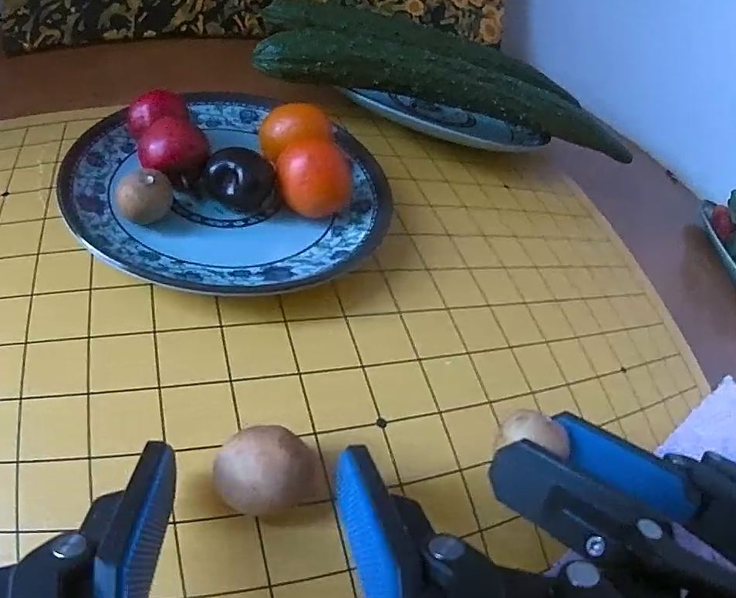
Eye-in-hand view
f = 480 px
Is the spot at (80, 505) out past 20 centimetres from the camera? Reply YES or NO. NO.
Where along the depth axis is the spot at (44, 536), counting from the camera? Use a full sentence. The camera is separated from the spot at (44, 536) by 9.5 centimetres.
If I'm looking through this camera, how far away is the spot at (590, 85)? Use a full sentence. The camera is separated from the spot at (590, 85) by 50.0 centimetres.
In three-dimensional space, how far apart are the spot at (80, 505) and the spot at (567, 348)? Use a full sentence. distance from the spot at (80, 505) to the spot at (567, 348) is roughly 20.7 centimetres
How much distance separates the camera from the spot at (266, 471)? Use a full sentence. Relative to the camera, the spot at (266, 471) sits at a depth of 11.0 centimetres.
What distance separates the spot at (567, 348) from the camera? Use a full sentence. Looking through the camera, the spot at (567, 348) is about 21.0 centimetres away.
